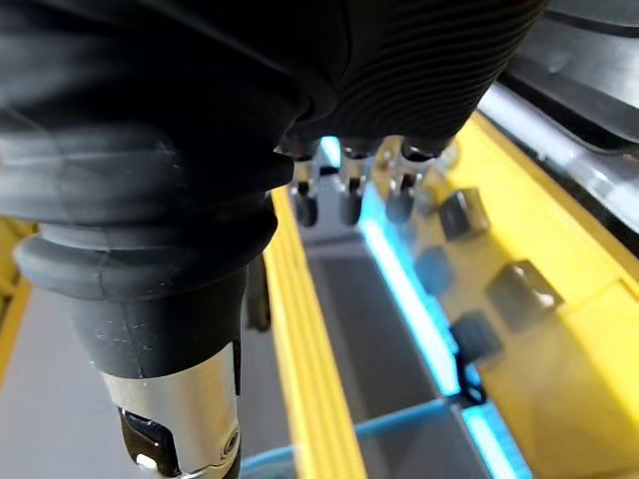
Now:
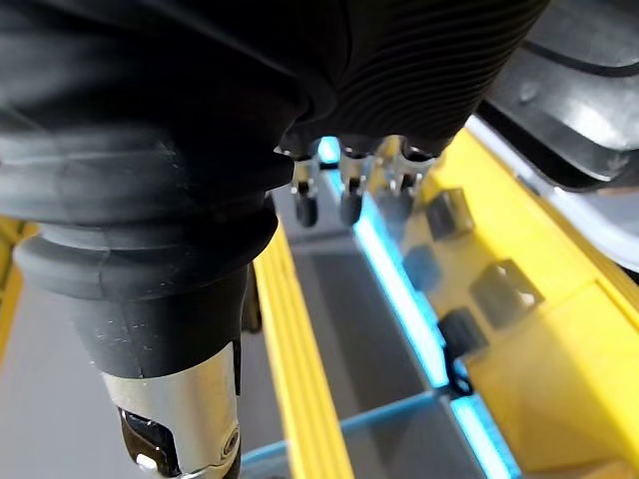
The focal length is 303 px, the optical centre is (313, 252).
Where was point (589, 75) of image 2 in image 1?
[623, 40]
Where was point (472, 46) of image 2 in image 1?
on the gripper
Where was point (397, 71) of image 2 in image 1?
on the gripper
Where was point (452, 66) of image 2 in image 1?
on the gripper
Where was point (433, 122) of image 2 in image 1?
on the gripper
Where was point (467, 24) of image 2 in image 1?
on the gripper
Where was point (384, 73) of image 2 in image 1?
on the gripper
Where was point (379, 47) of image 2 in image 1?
on the gripper
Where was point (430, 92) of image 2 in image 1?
on the gripper
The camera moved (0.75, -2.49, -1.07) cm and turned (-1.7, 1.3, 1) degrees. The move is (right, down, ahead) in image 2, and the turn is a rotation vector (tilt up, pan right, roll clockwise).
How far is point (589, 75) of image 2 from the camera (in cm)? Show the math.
Same point in image 1: (623, 40)
Lens distortion: too large to triangulate
Depth by eye ≈ 18.2 cm
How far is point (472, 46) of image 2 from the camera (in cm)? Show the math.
Same point in image 1: it moves with the camera, so can't triangulate
Depth by eye ≈ 6.6 cm
